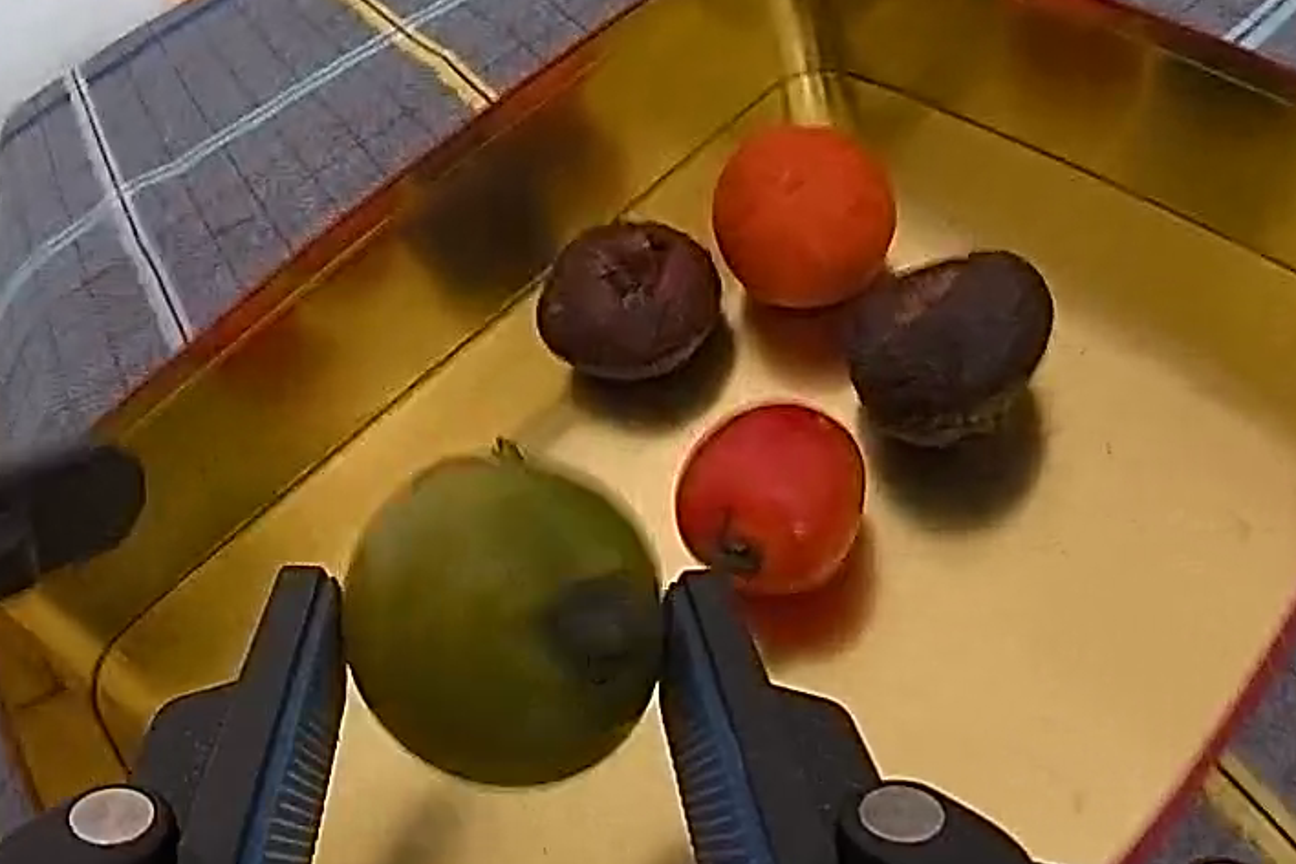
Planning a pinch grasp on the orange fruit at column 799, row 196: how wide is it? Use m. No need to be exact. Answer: 0.04 metres
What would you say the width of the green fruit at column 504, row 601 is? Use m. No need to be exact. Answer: 0.03 metres
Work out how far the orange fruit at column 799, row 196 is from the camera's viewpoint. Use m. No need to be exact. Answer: 0.21 metres
